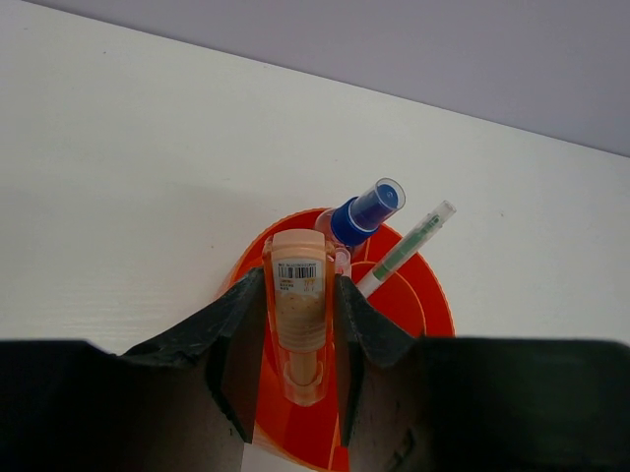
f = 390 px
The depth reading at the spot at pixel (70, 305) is 0.248 m.
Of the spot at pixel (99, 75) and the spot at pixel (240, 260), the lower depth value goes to the spot at pixel (240, 260).
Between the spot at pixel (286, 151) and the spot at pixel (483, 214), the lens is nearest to the spot at pixel (286, 151).
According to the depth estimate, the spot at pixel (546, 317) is 0.435 m from the camera.
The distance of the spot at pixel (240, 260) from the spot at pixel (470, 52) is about 0.366 m.
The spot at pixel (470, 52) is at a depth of 0.418 m.
